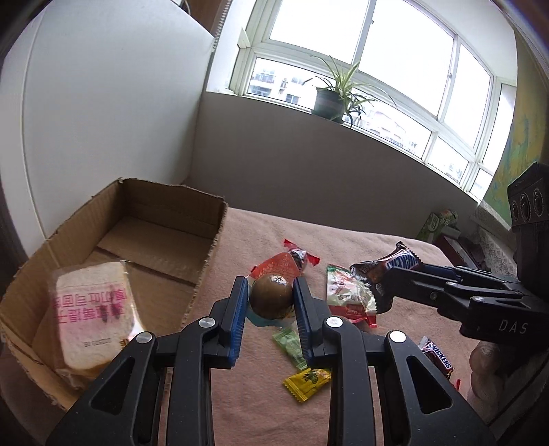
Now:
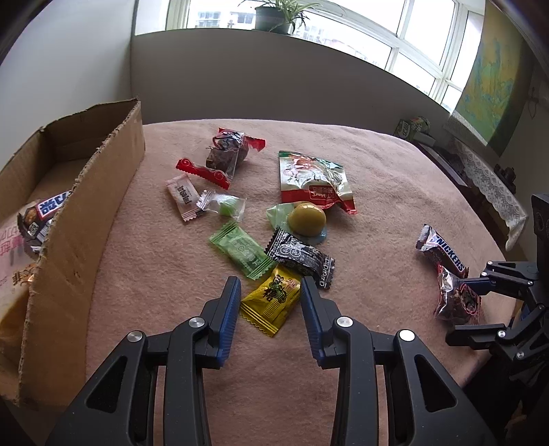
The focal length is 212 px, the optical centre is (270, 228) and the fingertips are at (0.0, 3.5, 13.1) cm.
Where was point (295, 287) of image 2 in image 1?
[323, 376]
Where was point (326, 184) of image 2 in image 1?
[359, 304]
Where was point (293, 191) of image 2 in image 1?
[334, 306]
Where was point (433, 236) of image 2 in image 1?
[429, 343]
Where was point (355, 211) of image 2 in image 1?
[375, 325]
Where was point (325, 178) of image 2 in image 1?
[359, 297]
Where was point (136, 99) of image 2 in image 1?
[222, 197]
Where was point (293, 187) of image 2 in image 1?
[335, 303]
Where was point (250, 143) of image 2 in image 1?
[309, 258]
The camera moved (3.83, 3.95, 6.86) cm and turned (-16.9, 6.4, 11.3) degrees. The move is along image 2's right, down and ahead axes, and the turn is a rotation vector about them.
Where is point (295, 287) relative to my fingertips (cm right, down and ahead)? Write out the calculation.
Match in image 1: (323, 376)
Lens distortion: too large to triangulate
Depth by eye ≈ 12.6 cm
Right of the camera = (x - centre x) * depth / focal length = (295 - 270) * 12.6 / 212 = 1.5 cm
Down from the camera = (y - centre y) * depth / focal length = (287 - 228) * 12.6 / 212 = 3.5 cm
Offset = (right, down, depth) - fingertips = (1.5, 3.5, 12.6) - (0.0, 3.5, 13.1) = (1.5, 0.0, -0.5) cm
Between the fingers? yes
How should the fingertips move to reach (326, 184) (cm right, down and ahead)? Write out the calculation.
Match in image 1: (359, 304)
Lens distortion: too large to triangulate
Depth by eye ≈ 18.7 cm
Right of the camera ≈ 5.1 cm
Down from the camera ≈ -4.0 cm
Offset = (right, down, depth) - fingertips = (5.1, -4.0, 18.7) - (0.0, 3.5, 13.1) = (5.1, -7.5, 5.6) cm
Between the fingers? no
